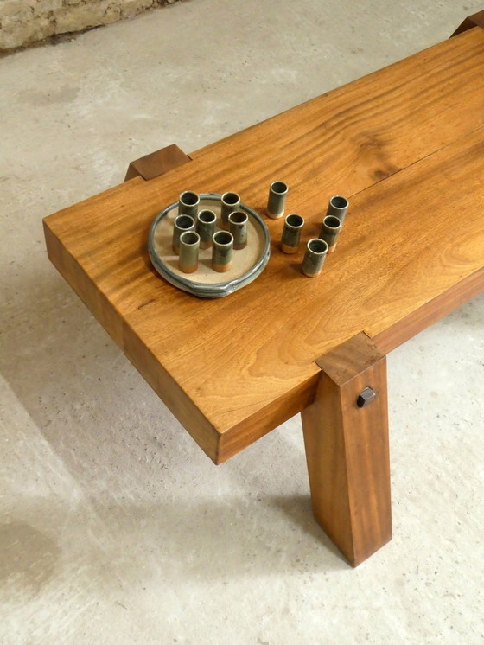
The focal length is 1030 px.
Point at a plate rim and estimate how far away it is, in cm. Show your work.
Pixel: (200, 285)
Opposite edges: (149, 254), (268, 259)
Apparent size = √((268 - 149)² + (259 - 254)²) = 119 px
Physical size ≈ 24.5 cm
Depth = focal length · physical size / apparent size = 1030 · 24.5 / 119 = 212.1 cm
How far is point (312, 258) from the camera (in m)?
2.114
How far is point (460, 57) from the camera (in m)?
2.731
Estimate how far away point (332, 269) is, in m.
2.185
